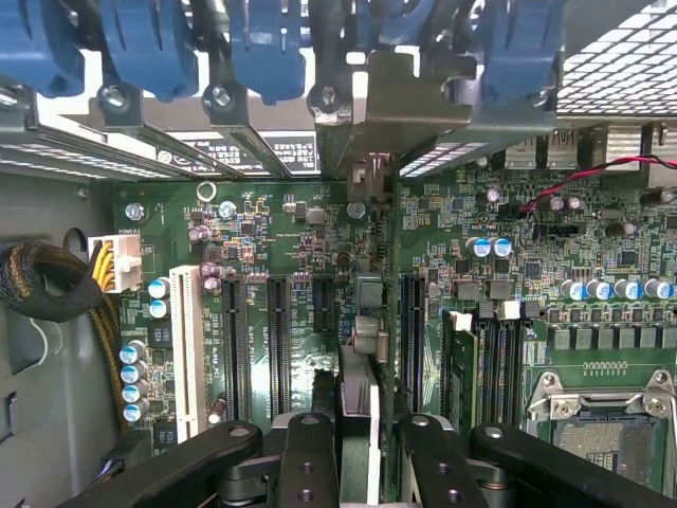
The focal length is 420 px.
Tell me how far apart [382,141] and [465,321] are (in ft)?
0.343

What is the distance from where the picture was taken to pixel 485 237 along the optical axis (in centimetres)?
19.3

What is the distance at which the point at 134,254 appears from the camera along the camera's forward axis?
18.2 cm

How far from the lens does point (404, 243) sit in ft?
0.633

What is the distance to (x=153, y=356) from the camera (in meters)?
0.192

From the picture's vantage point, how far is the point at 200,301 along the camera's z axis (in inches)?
7.40

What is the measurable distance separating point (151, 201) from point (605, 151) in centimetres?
19.2

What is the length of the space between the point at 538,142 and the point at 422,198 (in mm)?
53

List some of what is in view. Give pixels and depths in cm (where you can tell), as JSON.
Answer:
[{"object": "motherboard", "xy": [287, 243], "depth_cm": 19.1}, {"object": "gpu", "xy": [360, 406]}]

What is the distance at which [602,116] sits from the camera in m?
0.154

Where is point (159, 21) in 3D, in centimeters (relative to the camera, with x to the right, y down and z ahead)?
(-2.8, -3.7, 6.4)

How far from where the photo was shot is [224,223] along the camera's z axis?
189mm

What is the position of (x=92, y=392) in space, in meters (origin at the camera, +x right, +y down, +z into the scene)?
(-0.107, 0.058, 0.181)

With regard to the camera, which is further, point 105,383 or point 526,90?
point 105,383

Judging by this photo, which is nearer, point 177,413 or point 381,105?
point 381,105

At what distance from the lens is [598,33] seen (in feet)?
0.275

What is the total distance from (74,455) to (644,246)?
269 millimetres

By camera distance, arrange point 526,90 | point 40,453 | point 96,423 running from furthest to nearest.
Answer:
1. point 96,423
2. point 40,453
3. point 526,90
